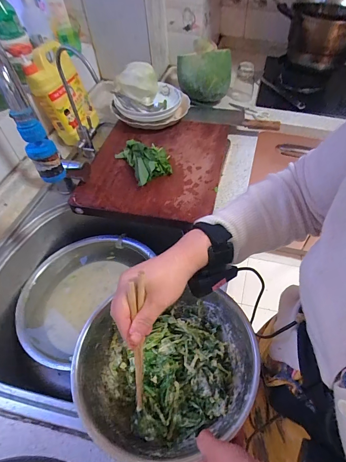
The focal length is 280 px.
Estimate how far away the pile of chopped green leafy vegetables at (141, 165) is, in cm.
71.4
